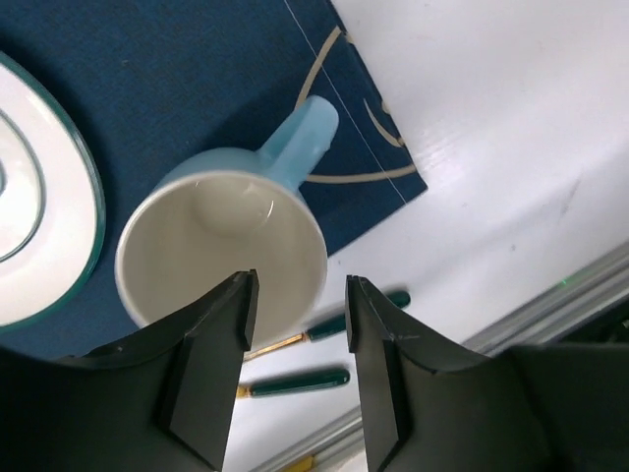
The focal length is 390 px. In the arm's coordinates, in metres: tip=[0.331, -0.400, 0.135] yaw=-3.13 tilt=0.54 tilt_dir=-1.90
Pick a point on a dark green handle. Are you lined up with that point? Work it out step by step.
Dark green handle: pixel (330, 378)
Going straight down, the gripper lands at: (286, 246)
Error right in the image ~ 0.043 m
Error up in the image ~ -0.150 m
Image right, in the arm's axes = (cos(yaw), sin(yaw)) = (cos(-3.13), sin(-3.13)) = (-1.000, -0.012)
Image up, in the arm's axes = (-sin(yaw), cos(yaw)) = (0.012, -1.000)
Move = error right * image right + error up * image up = 0.043 * (-1.000, -0.012) + (-0.150) * (0.012, -1.000) = (-0.045, 0.149) m
Goal = tip + move = (0.331, -0.400) + (-0.045, 0.149) = (0.286, -0.251) m
Distance to move = sqrt((-0.045)**2 + 0.149**2) = 0.156 m
Lined up (within 0.02 m)? 0.156 >= 0.02, so no
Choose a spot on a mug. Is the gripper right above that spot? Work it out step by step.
Mug: pixel (228, 211)
Going straight down, the gripper lands at: (286, 246)
Error right in the image ~ -0.027 m
Error up in the image ~ 0.001 m
Image right, in the arm's axes = (cos(yaw), sin(yaw)) = (cos(-3.13), sin(-3.13)) = (-1.000, -0.012)
Image up, in the arm's axes = (-sin(yaw), cos(yaw)) = (0.012, -1.000)
Move = error right * image right + error up * image up = -0.027 * (-1.000, -0.012) + 0.001 * (0.012, -1.000) = (0.027, -0.001) m
Goal = tip + move = (0.331, -0.400) + (0.027, -0.001) = (0.358, -0.401) m
Distance to move = sqrt(0.027**2 + (-0.001)**2) = 0.027 m
Lined up (within 0.02 m)? 0.027 >= 0.02, so no
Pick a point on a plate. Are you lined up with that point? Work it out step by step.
Plate: pixel (51, 192)
Going straight down, the gripper lands at: (286, 246)
Error right in the image ~ -0.127 m
Error up in the image ~ 0.014 m
Image right, in the arm's axes = (cos(yaw), sin(yaw)) = (cos(-3.13), sin(-3.13)) = (-1.000, -0.012)
Image up, in the arm's axes = (-sin(yaw), cos(yaw)) = (0.012, -1.000)
Move = error right * image right + error up * image up = -0.127 * (-1.000, -0.012) + 0.014 * (0.012, -1.000) = (0.127, -0.012) m
Goal = tip + move = (0.331, -0.400) + (0.127, -0.012) = (0.458, -0.412) m
Distance to move = sqrt(0.127**2 + (-0.012)**2) = 0.128 m
Lined up (within 0.02 m)? 0.128 >= 0.02, so no
